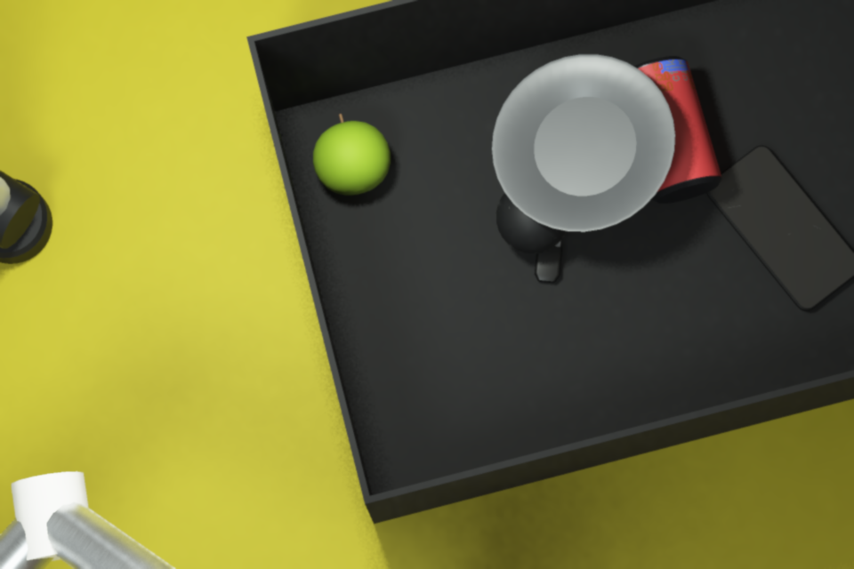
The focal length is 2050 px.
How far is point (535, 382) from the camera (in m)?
1.86
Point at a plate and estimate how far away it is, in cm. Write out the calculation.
Location: (583, 142)
Edges: (518, 207), (648, 77)
Span in pixels = sqrt((648 - 518)^2 + (207 - 77)^2) = 184 px
Real span ≈ 16.3 cm
Distance = focal length * real span / span in pixels = 2050 * 16.3 / 184 = 181.6 cm
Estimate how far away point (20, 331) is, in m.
1.88
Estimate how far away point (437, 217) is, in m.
1.89
